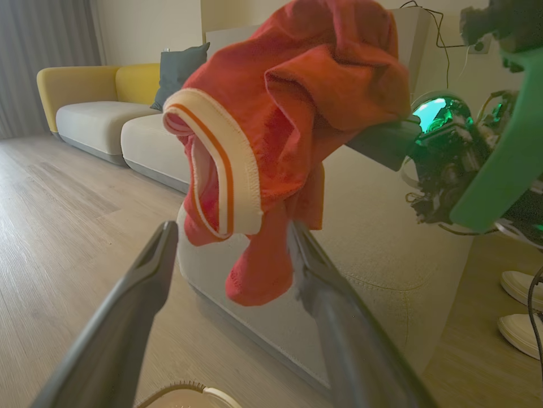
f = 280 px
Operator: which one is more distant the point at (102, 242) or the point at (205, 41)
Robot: point at (205, 41)
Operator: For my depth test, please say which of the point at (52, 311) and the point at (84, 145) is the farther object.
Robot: point at (84, 145)
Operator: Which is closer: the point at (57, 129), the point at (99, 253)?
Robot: point at (99, 253)
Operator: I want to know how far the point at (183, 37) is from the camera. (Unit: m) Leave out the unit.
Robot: 2.2
